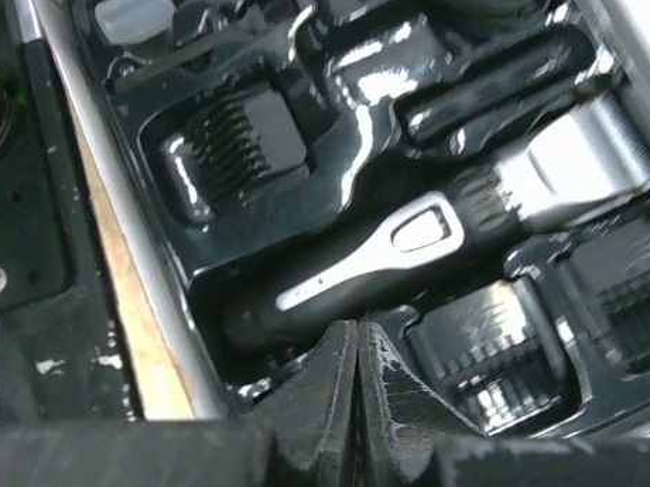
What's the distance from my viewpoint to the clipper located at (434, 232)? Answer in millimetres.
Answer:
225 millimetres.
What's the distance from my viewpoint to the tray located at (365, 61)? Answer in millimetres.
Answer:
270 millimetres.
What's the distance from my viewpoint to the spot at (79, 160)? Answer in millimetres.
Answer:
312 millimetres.
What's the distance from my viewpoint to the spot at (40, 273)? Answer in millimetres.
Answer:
294 millimetres.
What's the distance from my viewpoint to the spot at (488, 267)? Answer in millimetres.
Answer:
222 millimetres.
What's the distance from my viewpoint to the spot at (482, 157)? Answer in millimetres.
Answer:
231 millimetres.
